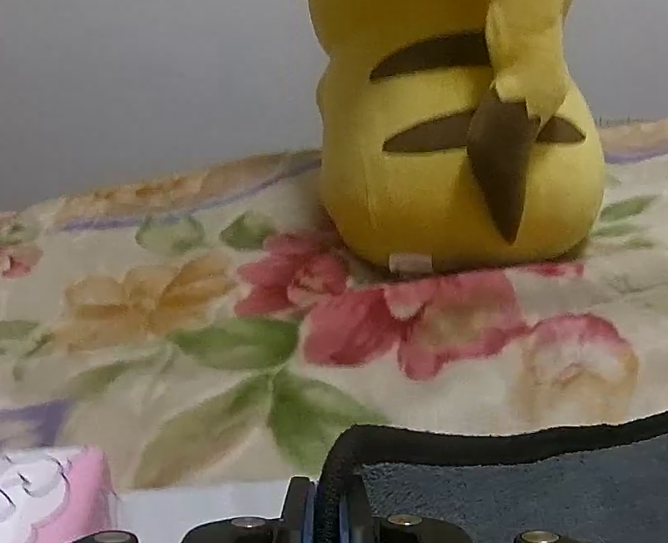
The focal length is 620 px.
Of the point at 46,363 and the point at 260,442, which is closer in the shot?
the point at 260,442

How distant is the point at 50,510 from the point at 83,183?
1393 millimetres

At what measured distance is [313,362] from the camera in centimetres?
37.3

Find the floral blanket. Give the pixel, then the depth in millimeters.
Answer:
(176,305), 464 millimeters

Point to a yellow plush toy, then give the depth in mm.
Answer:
[451, 47], 415 mm

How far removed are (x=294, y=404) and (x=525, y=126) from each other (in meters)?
0.229

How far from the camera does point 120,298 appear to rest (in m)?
0.485

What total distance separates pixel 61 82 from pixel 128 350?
3.795 feet

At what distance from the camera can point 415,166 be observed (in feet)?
1.382

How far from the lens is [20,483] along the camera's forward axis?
17.7 centimetres

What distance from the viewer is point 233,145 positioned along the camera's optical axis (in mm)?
1427

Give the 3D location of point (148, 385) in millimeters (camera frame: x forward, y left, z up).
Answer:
(367, 115, -69)

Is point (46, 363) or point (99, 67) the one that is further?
point (99, 67)

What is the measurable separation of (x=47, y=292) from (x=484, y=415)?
383 millimetres

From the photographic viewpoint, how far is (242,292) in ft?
1.554

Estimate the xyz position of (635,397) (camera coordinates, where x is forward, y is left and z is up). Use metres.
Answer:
(0.313, -0.169, -0.066)

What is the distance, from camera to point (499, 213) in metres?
0.414

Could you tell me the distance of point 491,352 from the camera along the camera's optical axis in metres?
0.366

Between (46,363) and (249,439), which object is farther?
(46,363)
